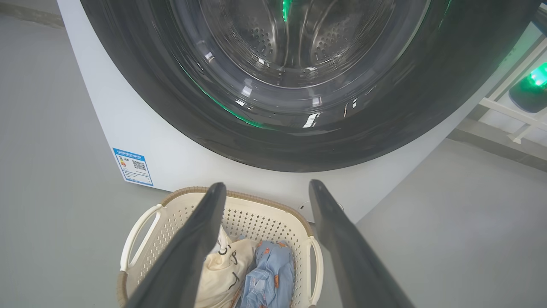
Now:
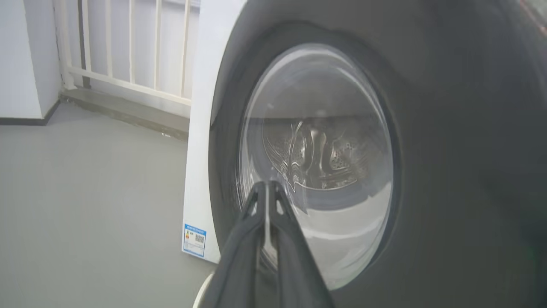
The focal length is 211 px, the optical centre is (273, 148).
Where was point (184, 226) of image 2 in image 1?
[114, 151]
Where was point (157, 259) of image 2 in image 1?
[96, 191]
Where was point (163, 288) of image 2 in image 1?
[104, 223]
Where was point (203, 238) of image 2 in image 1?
[143, 164]
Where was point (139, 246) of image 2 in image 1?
[70, 178]
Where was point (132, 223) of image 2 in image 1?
[59, 151]
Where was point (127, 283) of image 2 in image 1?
[58, 223]
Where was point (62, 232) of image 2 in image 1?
out of view
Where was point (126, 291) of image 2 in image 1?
[56, 232]
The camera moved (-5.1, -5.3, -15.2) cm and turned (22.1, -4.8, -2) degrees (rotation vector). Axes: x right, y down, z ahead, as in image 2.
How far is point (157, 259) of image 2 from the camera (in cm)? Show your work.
Same point in image 1: (96, 191)
Lens distortion: too large to triangulate
Depth by eye ≈ 59.2 cm
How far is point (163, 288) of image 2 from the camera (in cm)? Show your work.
Same point in image 1: (104, 223)
Lens distortion: too large to triangulate
Depth by eye ≈ 52.4 cm
